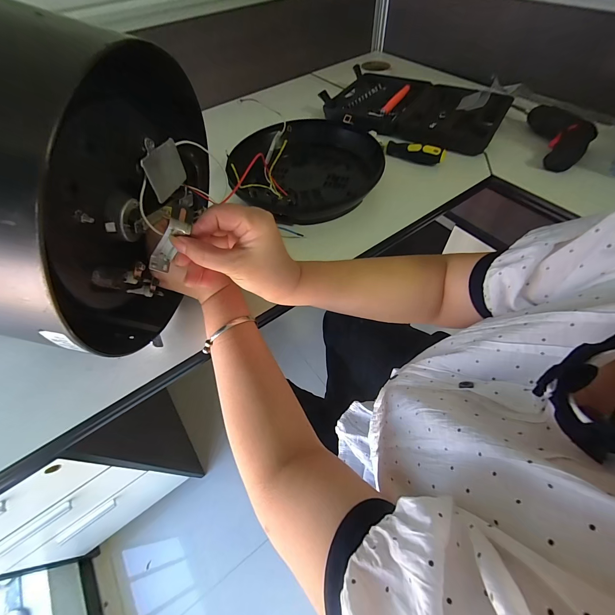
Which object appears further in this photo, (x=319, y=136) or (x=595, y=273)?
(x=319, y=136)

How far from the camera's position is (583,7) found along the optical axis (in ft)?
1.61

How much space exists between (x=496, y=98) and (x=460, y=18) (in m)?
0.24

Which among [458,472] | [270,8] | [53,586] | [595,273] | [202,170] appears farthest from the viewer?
[53,586]

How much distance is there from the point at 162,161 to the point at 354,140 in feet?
1.18

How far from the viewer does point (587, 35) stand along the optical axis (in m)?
0.50

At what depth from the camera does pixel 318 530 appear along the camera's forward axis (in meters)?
0.19

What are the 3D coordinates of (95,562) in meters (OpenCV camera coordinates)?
(-0.591, 0.712, 0.802)

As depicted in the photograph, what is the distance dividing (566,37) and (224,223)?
741 mm

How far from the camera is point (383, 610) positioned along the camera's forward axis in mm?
130

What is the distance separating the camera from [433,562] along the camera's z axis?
12.1cm

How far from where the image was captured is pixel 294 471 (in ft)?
0.75

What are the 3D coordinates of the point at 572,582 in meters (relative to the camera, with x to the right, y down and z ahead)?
(0.098, 0.101, 0.106)

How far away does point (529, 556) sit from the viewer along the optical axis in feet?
0.39

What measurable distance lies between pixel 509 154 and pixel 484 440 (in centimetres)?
54.8

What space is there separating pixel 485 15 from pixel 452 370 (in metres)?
0.78

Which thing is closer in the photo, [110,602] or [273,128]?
[273,128]

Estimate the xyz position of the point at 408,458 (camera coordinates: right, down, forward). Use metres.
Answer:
(0.076, 0.114, 0.217)

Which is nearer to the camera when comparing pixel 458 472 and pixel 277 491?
pixel 458 472

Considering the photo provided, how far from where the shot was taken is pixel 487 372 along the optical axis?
236 millimetres

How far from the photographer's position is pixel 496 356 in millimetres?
229

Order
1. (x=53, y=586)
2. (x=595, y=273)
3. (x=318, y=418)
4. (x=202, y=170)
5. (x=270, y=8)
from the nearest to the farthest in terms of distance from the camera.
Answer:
(x=595, y=273)
(x=202, y=170)
(x=318, y=418)
(x=270, y=8)
(x=53, y=586)

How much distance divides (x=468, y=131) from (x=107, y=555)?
4.603 feet
